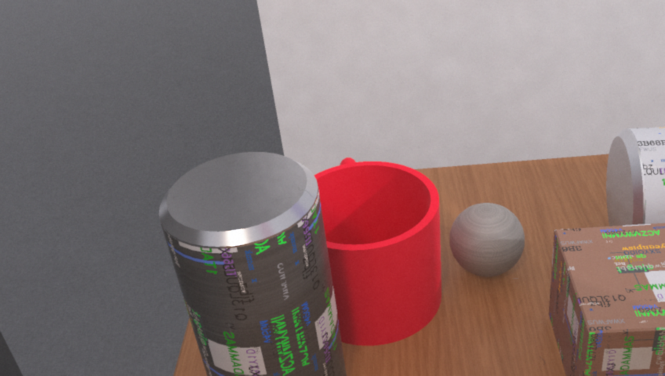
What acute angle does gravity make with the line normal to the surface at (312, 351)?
90°.

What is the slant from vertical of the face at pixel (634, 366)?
0°.

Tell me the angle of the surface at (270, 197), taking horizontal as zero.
0°.

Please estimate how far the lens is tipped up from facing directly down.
57°.

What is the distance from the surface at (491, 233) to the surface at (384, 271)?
7 cm.

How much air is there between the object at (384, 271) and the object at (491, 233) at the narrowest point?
1 cm.

